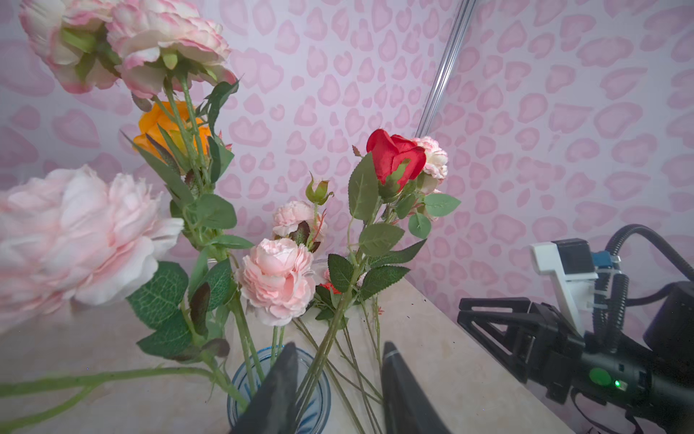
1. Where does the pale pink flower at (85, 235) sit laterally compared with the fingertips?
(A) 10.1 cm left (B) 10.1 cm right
(A)
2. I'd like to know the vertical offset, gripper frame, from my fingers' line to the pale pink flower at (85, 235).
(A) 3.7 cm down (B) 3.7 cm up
(B)
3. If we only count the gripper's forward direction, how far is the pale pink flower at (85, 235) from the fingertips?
2.5 cm
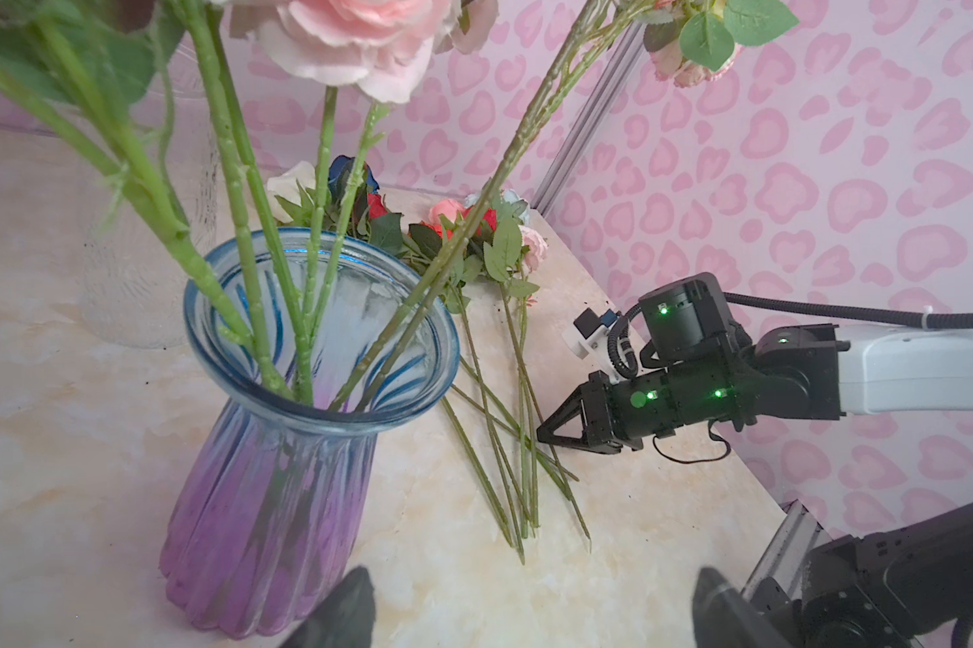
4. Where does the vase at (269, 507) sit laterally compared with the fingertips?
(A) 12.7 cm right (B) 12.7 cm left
(B)
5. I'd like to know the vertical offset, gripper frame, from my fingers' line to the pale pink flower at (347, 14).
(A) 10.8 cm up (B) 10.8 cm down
(A)
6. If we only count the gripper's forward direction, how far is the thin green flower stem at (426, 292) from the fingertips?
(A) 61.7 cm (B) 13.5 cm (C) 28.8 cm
(B)
